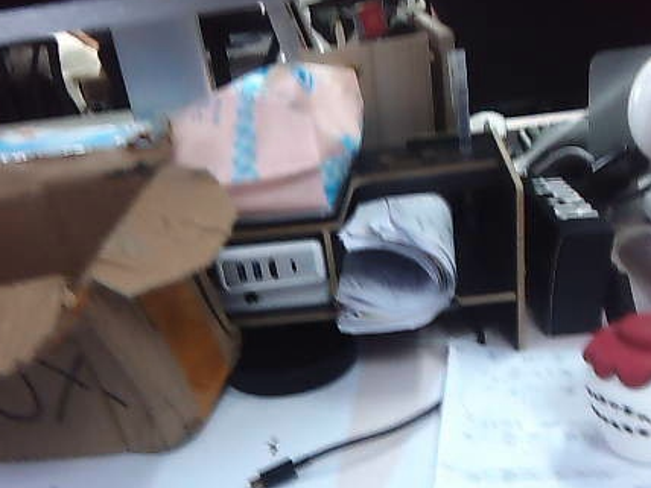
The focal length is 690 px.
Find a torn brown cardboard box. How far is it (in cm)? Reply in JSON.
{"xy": [41, 321], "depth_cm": 32.0}
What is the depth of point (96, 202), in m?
0.425
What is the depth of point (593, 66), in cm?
64.8
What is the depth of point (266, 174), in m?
0.440
